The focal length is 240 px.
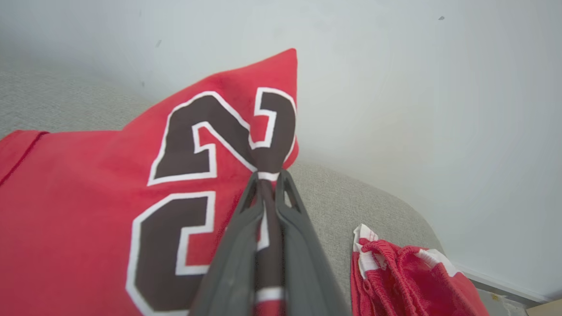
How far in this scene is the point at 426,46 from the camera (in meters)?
0.36

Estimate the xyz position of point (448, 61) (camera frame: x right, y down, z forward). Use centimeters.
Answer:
(25.6, -14.8, 36.7)

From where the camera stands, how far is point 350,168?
0.51 meters

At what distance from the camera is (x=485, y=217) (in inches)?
21.06

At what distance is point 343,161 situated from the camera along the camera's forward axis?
0.50 metres

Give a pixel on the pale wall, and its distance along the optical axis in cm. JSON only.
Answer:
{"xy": [429, 74], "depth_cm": 38.3}

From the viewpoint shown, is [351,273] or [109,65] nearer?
[351,273]

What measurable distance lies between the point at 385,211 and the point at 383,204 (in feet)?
0.05

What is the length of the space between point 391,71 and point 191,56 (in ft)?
1.10

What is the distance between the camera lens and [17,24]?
410 millimetres

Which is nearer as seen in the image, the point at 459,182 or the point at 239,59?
the point at 239,59

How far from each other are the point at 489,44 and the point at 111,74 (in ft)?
2.08

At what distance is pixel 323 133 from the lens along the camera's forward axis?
47.0cm

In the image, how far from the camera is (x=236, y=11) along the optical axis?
0.37 metres

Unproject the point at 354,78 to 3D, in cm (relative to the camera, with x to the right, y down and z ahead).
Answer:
(12.3, -13.2, 40.3)

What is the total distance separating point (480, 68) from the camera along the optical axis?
36.4 cm

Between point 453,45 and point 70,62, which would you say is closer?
point 453,45

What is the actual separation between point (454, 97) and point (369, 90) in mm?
139
